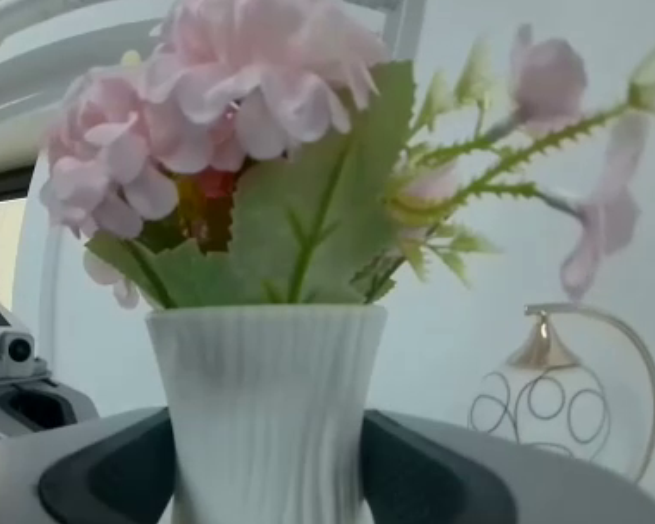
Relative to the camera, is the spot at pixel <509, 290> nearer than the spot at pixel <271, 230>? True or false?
False.
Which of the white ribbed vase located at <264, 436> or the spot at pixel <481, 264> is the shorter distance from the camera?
The white ribbed vase located at <264, 436>.
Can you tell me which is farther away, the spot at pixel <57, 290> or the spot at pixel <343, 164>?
The spot at pixel <57, 290>.
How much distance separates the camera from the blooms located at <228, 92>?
Around 4.8 cm.
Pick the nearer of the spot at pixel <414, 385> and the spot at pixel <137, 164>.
The spot at pixel <137, 164>.
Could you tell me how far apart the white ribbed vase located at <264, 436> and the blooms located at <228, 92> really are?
Around 8.3 cm.
